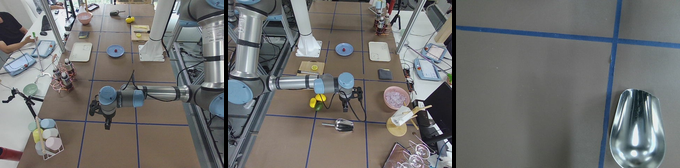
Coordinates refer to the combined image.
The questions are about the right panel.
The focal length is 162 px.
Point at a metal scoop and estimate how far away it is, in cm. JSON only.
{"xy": [636, 128], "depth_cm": 30.9}
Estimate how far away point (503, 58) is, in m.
0.346
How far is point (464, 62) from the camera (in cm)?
35.3
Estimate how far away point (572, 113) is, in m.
0.335
